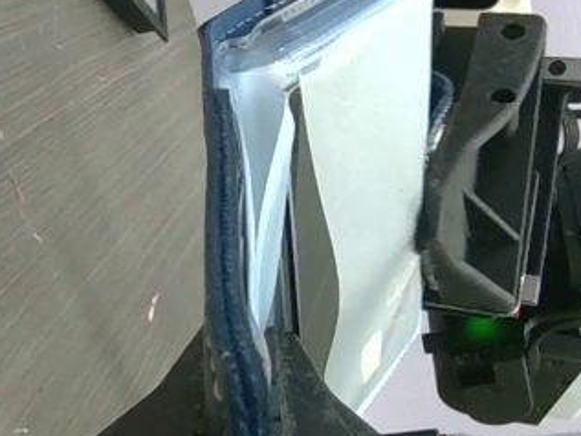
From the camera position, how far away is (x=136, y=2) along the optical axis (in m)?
0.526

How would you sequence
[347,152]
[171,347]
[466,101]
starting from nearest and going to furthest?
[347,152] → [466,101] → [171,347]

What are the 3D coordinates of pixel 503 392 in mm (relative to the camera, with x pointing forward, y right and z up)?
(373, 99, -82)

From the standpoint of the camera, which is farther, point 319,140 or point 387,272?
point 387,272

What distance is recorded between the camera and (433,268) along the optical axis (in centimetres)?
20.9

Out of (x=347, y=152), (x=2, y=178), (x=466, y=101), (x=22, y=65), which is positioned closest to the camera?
(x=347, y=152)

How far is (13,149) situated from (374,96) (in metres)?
0.276

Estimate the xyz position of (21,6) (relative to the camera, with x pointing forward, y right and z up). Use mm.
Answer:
(414, -142, 112)

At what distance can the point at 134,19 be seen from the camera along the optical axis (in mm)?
543

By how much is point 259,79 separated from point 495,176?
15.8 cm

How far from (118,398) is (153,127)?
0.212 meters

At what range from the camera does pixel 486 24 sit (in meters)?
0.270

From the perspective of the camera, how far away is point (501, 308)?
0.244 meters

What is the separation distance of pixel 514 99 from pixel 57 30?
0.294 m

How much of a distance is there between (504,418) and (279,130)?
29.9 cm

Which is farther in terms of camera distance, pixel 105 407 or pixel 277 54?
pixel 105 407

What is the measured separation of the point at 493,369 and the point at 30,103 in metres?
0.265

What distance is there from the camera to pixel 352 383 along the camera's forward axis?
0.180 meters

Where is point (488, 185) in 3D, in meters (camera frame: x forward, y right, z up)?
(0.259, 0.064, 0.010)

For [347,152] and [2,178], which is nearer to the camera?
[347,152]

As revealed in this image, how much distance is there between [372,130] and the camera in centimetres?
15.3

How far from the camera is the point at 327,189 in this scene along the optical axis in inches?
5.72

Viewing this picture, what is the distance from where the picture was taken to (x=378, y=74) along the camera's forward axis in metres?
0.146
